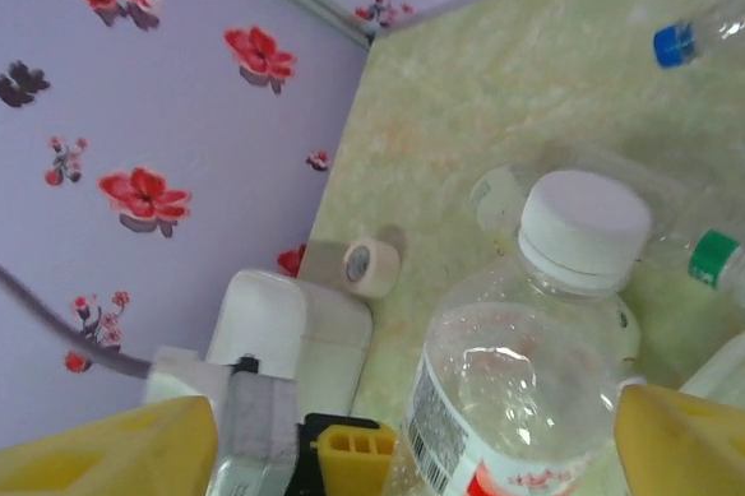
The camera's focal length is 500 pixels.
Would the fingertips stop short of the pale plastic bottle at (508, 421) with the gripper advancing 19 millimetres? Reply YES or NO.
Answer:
YES
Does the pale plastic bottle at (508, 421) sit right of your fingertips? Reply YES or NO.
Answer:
YES
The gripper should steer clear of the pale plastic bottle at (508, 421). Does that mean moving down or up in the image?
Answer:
up
